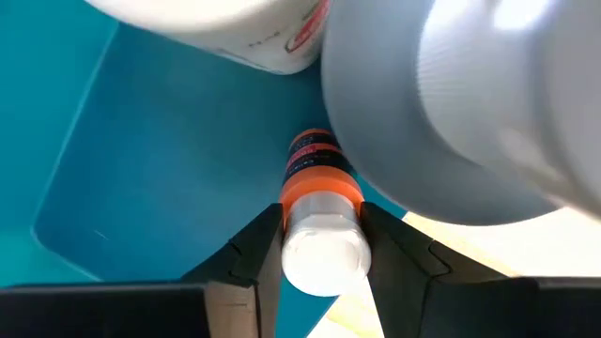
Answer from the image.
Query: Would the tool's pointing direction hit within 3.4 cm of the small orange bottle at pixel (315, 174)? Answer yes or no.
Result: yes
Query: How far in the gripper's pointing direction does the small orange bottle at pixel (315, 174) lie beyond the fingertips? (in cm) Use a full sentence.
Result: Moving straight along its axis, the tool tip reaches the level of the small orange bottle at pixel (315, 174) after 0.8 cm.
